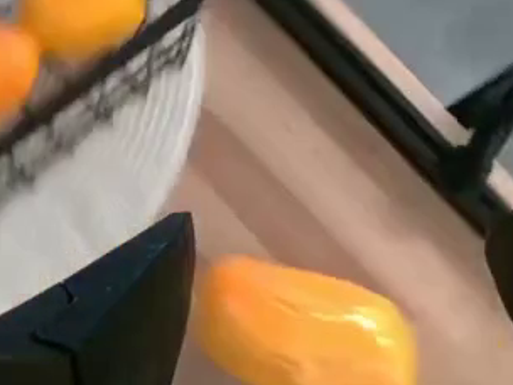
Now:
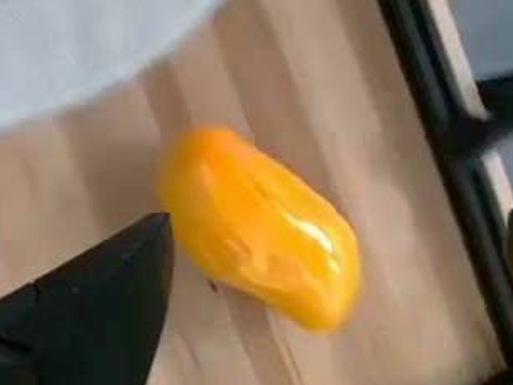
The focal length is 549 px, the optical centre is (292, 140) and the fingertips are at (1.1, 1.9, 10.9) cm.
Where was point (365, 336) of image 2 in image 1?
out of view
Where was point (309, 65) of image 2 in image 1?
[294, 165]
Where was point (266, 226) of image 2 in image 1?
[304, 334]
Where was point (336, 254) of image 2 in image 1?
[383, 329]
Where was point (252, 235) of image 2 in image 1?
[295, 348]
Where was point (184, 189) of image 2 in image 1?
[221, 332]
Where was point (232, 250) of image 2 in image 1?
[283, 368]
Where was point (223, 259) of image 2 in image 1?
[280, 379]
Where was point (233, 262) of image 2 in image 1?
[290, 378]
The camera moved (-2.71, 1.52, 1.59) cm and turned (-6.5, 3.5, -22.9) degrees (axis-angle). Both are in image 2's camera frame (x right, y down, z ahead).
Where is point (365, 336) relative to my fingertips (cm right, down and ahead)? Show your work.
Match in image 1: out of view, so can't triangulate
Depth ≈ 31.0 cm
Right of the camera = (x − centre x) × depth ÷ focal length = (365 − 292) × 31.0 ÷ 549 = 4.1 cm
Down from the camera = (y − centre y) × depth ÷ focal length = (336 − 140) × 31.0 ÷ 549 = 11.1 cm
From the fingertips = (right, down, depth) − fingertips = (4.1, 11.1, 31.0) − (1.1, 1.9, 10.9) = (3.0, 9.2, 20.1) cm
Between the fingers? no
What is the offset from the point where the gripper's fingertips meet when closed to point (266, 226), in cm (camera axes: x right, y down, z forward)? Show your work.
Match in image 1: (304, 334)
Lens distortion: small
With the camera's turn undone = (304, 334) rotated by (6.5, -3.5, 22.9) degrees = (209, 252)
Parallax in x = 209 − 266 = -57 px
Pixels from centre = 209 − 292 = -83 px
Depth = (focal length × move right − pixels from centre × move ahead) ÷ parallax = (549 × (-2.71) − (-83) × 1.59) ÷ (-57) = (-1487.79 − (-131.97)) ÷ (-57) = -1355.82 ÷ (-57) = 23.8 cm
Right of the camera = (x − centre x) × depth ÷ focal length = (266 − 292) × 23.8 ÷ 549 = -1.1 cm
Down from the camera = (y − centre y) × depth ÷ focal length = (226 − 140) × 23.8 ÷ 549 = 3.7 cm
From the fingertips = (right, down, depth) − fingertips = (-1.1, 3.7, 23.8) − (1.1, 1.9, 10.9) = (-2.2, 1.8, 12.9) cm
Between the fingers? no
